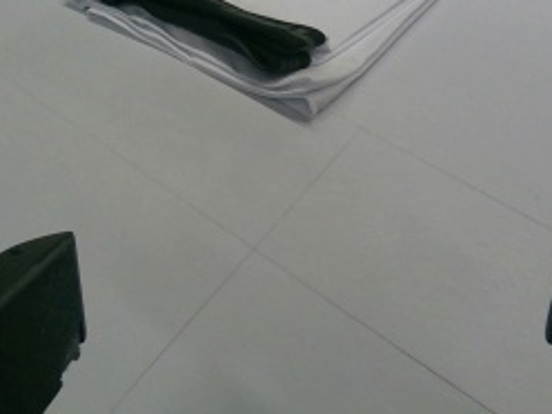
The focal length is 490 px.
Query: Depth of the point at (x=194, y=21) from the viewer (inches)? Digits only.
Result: 10.9
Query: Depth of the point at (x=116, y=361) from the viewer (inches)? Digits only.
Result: 7.6
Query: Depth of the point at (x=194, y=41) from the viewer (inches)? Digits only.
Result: 11.2
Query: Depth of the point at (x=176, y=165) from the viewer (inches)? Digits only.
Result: 9.7
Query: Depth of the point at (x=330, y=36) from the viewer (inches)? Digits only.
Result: 11.7
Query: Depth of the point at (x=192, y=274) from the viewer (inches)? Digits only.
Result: 8.4
